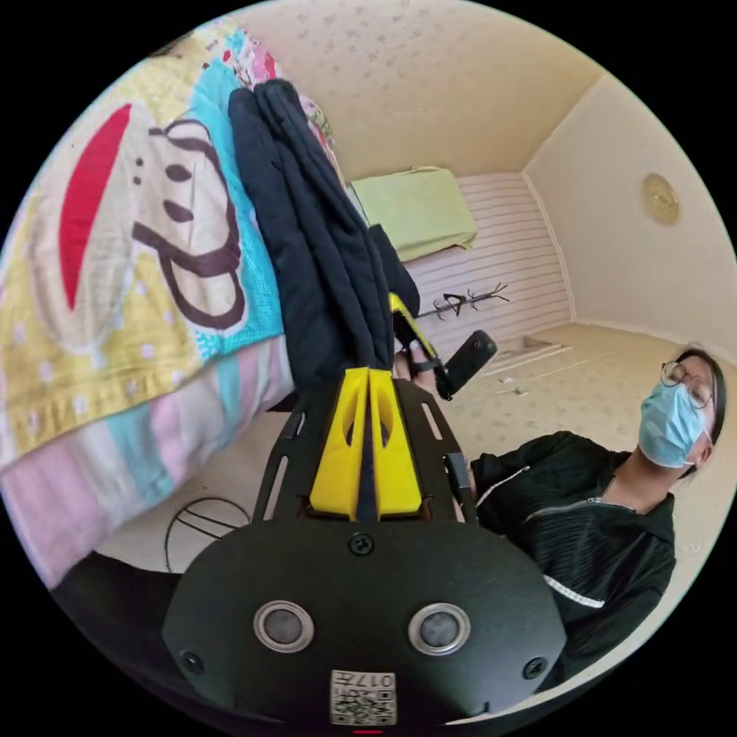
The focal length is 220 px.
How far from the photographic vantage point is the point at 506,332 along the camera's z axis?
2.58 meters

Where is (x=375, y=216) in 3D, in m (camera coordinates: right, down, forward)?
(0.036, -1.713, 1.960)

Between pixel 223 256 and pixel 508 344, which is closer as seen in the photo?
pixel 223 256

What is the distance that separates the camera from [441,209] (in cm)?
195.1

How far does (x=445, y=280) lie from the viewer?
2551mm

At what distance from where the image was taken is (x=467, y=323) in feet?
8.67

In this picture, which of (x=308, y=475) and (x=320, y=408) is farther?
(x=320, y=408)

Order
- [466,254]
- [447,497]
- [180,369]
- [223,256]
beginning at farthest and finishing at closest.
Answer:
[466,254] → [223,256] → [180,369] → [447,497]

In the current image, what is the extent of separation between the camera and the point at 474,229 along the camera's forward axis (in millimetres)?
1993

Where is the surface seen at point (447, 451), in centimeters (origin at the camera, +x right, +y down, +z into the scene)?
(2.9, 2.9, 7.8)

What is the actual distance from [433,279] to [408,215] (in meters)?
0.89

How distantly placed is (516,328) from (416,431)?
10.523ft

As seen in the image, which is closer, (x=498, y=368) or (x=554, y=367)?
(x=554, y=367)

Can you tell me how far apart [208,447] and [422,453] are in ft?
0.50

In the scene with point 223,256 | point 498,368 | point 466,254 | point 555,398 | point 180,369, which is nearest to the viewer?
point 180,369

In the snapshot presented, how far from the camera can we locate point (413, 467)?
0.07 m

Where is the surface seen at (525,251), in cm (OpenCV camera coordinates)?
(205.1, -166.2, 215.8)

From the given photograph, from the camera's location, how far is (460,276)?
2494 mm

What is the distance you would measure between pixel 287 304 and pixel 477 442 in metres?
1.22

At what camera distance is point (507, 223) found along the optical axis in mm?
2090

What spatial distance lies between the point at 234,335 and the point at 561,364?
219.4 centimetres

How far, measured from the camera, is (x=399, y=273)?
2.589ft

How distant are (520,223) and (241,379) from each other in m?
3.49
